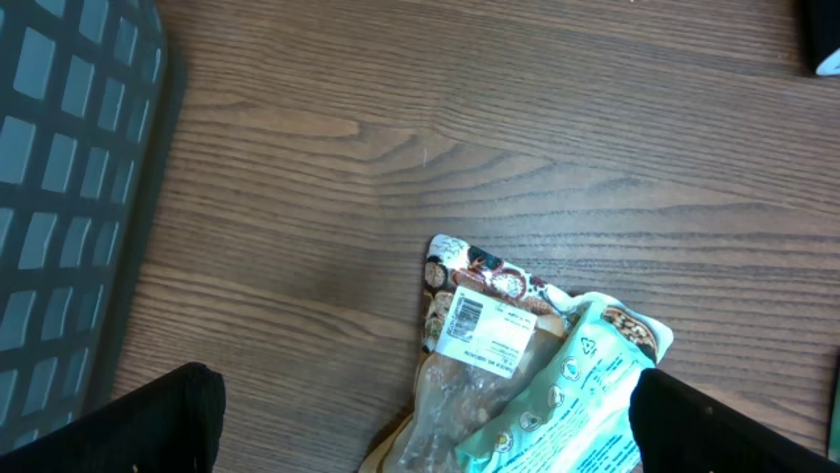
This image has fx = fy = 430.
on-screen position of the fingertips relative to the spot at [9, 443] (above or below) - Above.
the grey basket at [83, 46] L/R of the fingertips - Left.
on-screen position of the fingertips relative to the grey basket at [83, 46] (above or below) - Below.
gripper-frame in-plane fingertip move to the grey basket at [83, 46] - Left by 15.2 cm, up by 6.6 cm.
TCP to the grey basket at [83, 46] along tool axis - 13.6 cm.
